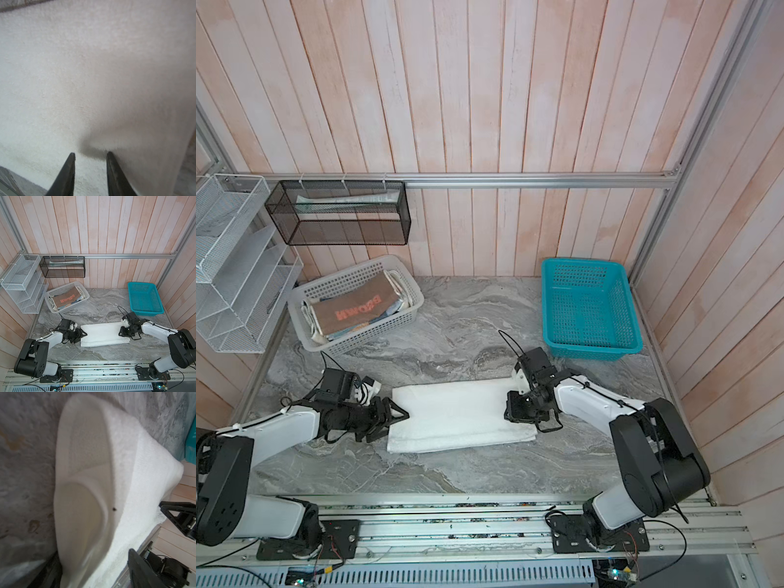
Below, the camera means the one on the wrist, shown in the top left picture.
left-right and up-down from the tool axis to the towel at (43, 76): Left by 1.7 inches and up by 2.2 inches
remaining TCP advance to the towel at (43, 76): 1.6 inches
